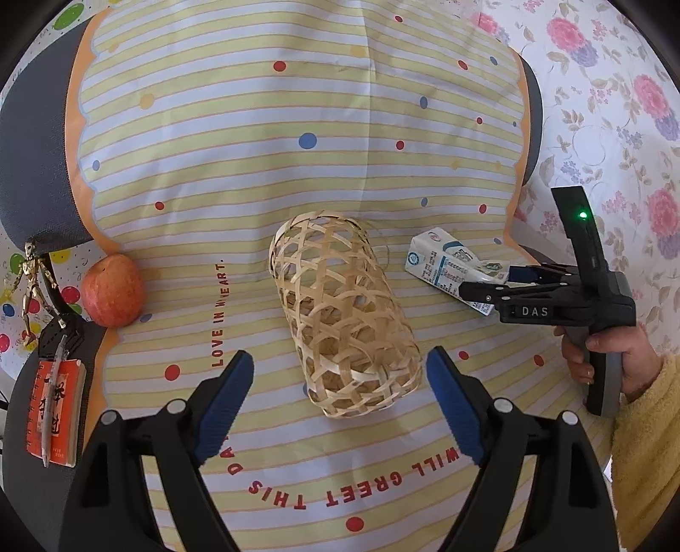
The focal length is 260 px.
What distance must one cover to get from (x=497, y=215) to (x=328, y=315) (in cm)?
35.3

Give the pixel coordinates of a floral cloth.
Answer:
(616, 106)

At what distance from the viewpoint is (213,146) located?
6.60 inches

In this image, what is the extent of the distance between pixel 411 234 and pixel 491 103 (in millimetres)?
223

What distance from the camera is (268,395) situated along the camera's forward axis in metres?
0.163

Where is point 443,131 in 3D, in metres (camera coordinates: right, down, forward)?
(0.118, -0.176, 0.243)

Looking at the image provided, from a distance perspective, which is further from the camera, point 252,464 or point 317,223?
point 317,223

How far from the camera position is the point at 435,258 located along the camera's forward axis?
0.261m

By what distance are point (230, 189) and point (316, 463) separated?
0.213m

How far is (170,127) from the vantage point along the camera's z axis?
0.479ft

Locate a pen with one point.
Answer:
(47, 412)

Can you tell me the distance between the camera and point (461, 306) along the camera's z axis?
9.94 inches

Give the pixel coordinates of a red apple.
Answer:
(112, 291)

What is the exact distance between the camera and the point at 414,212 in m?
0.293

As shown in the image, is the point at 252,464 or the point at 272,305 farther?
the point at 272,305

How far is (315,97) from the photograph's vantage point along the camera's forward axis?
0.171 metres

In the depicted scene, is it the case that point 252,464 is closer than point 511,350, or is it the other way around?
point 252,464

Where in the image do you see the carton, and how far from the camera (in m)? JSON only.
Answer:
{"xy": [446, 266], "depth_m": 0.256}

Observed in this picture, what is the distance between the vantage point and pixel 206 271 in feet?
0.819

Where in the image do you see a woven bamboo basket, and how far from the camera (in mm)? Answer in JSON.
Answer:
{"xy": [344, 314], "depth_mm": 131}

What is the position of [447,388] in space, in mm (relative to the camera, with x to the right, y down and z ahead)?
(42, 39, 89)

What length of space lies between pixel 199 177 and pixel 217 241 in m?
0.068
